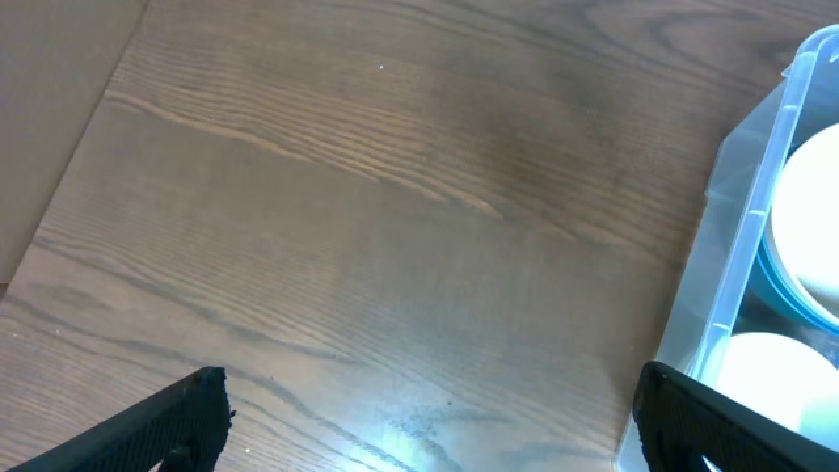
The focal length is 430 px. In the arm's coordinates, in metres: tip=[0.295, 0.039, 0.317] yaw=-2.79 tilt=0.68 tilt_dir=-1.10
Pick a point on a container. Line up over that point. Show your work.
Container: pixel (796, 112)
Where the gripper would land: (452, 344)
Gap right in the picture ≈ 0.231 m
Gap up in the picture ≈ 0.155 m
Picture right, in the arm's axes = (cos(yaw), sin(yaw)) = (cos(-2.79), sin(-2.79)) = (-0.939, -0.344)
Picture up, in the arm's axes = (-sin(yaw), cos(yaw)) = (0.344, -0.939)
Move = gap right × picture right + gap up × picture up = 0.231 × (-0.939, -0.344) + 0.155 × (0.344, -0.939) = (-0.164, -0.225) m
Target = tip + move = (0.295, 0.039) + (-0.164, -0.225) = (0.131, -0.186) m
Distance to move = √((-0.164)² + (-0.225)²) = 0.278 m
Already lined up (within 0.02 m)? 0.278 ≥ 0.02, so no
